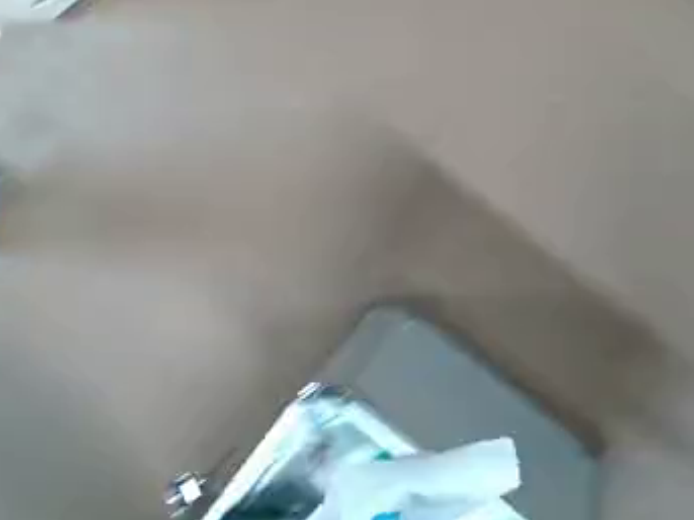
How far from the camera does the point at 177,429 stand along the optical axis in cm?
52.1

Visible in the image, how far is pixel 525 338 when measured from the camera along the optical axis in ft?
1.393

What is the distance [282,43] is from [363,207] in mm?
96

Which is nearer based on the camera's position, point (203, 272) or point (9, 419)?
point (203, 272)

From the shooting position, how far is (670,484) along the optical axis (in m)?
0.422

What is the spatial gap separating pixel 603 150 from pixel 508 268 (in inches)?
3.09

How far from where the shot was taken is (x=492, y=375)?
0.427 meters

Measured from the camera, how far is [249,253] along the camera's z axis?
465mm

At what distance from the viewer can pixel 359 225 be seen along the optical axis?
1.435 feet

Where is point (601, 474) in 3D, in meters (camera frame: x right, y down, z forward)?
(0.146, 0.123, 0.433)

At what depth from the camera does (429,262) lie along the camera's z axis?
43.0 centimetres

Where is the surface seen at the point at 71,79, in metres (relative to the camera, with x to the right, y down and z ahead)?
(-0.157, -0.103, 0.469)

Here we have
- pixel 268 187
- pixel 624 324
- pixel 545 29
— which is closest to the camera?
pixel 545 29

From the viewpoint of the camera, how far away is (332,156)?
0.430 meters

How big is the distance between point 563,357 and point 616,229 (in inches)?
3.03

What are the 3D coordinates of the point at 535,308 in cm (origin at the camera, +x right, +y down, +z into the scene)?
(10.2, 2.7, 41.8)

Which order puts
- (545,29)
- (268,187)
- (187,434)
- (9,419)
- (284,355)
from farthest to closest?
(9,419) > (187,434) > (284,355) > (268,187) > (545,29)

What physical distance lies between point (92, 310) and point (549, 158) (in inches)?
11.94

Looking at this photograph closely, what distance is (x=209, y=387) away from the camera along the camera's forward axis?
1.649 feet

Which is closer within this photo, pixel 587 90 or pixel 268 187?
pixel 587 90

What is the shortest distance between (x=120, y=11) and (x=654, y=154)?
295 millimetres

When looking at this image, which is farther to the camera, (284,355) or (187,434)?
(187,434)

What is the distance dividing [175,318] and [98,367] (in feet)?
0.242
